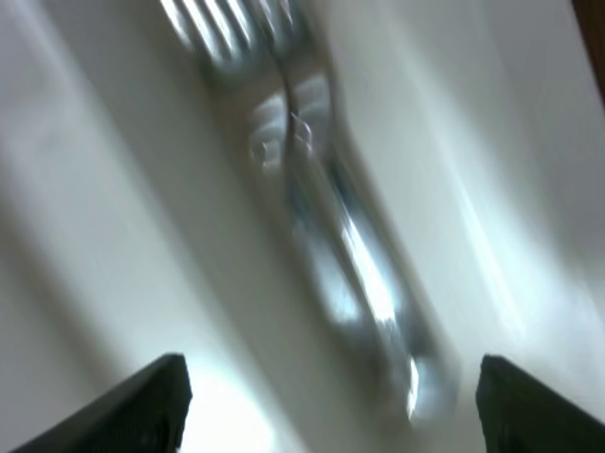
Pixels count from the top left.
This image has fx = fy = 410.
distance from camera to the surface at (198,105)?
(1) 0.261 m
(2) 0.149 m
2
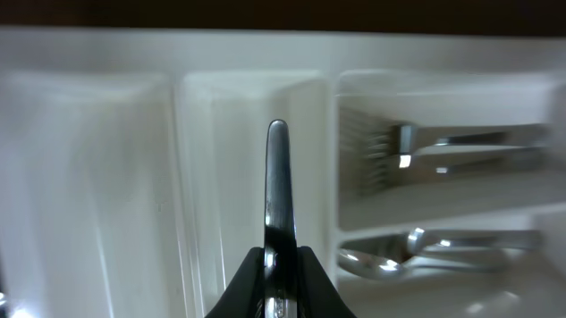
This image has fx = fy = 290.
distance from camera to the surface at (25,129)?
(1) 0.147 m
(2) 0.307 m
1
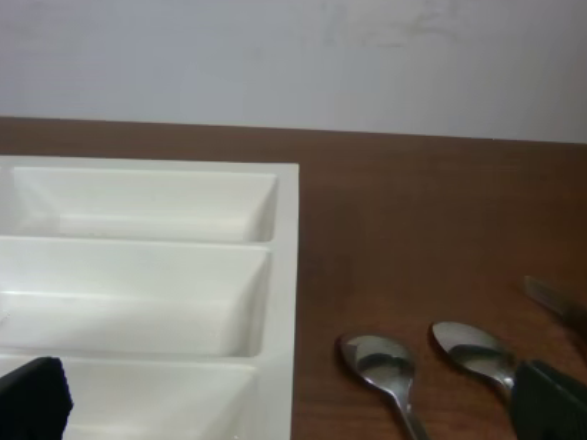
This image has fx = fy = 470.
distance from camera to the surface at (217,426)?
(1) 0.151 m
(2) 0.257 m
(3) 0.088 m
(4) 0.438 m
2
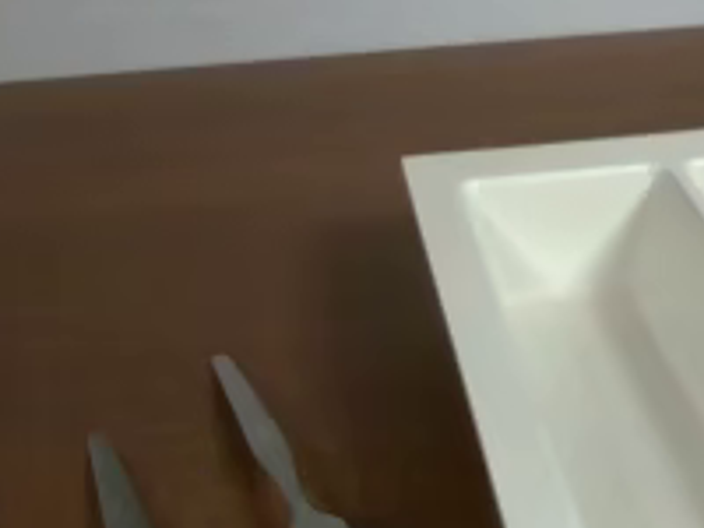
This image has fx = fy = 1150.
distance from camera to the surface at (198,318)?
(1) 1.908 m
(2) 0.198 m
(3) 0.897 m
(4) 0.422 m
4
